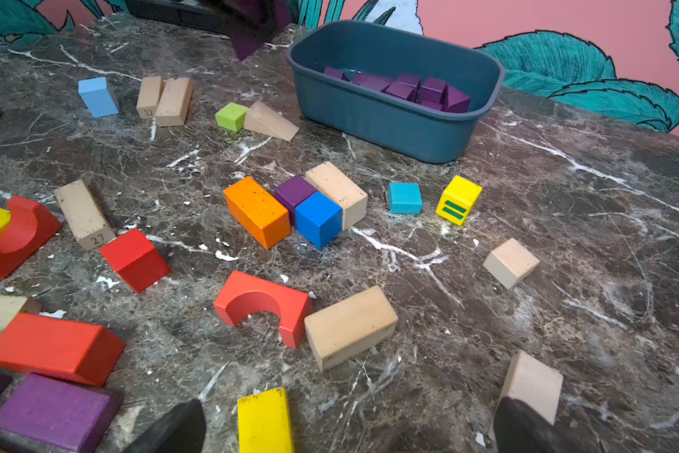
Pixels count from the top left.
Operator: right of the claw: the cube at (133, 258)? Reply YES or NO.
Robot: NO.
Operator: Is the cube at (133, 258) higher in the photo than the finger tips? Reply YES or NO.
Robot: YES.
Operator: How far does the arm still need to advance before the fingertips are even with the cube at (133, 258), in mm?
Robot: Approximately 134mm.
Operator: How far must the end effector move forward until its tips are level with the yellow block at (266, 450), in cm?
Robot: That'd be 4.2cm.
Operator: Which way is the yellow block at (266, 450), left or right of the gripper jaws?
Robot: It's left for the yellow block at (266, 450).
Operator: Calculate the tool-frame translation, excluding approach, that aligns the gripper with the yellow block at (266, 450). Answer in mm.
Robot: The gripper should go 45mm left and 86mm down.
